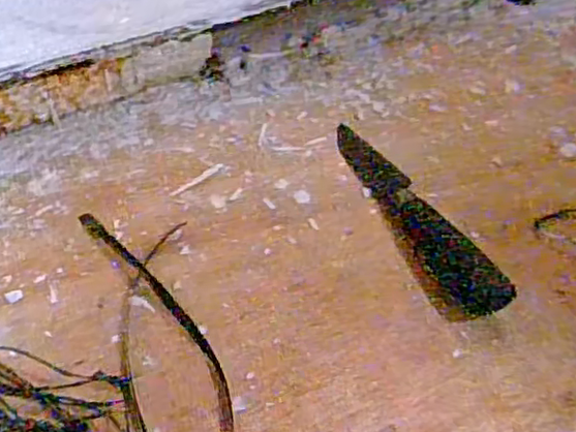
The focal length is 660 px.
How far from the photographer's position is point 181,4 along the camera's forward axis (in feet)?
1.943

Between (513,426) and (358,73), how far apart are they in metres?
0.337

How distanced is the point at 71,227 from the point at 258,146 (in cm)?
16.7

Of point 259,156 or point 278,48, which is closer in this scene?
point 259,156

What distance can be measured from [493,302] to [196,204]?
21.9 cm

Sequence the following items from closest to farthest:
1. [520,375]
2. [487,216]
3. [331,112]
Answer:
[520,375] < [487,216] < [331,112]

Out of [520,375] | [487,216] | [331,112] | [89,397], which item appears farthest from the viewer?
[331,112]

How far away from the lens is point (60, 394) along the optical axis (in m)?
0.381

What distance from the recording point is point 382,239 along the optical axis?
0.501 metres

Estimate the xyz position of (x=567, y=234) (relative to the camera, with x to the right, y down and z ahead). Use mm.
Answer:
(200, 14, 519)

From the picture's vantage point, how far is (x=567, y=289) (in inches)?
19.39

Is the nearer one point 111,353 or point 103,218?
point 111,353

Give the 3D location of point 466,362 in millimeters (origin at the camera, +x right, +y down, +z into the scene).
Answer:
(113, 95, 444)

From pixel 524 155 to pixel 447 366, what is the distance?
0.709ft

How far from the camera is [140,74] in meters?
0.555

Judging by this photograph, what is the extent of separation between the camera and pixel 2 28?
52.1cm

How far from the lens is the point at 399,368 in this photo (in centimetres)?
43.7

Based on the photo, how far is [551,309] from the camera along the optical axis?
473mm

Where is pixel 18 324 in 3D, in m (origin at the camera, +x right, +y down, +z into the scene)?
(-0.179, 0.071, 0.416)

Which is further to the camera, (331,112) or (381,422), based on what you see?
(331,112)

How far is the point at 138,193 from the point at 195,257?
78 mm

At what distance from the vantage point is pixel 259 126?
564 mm

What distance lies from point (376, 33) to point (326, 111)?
121mm
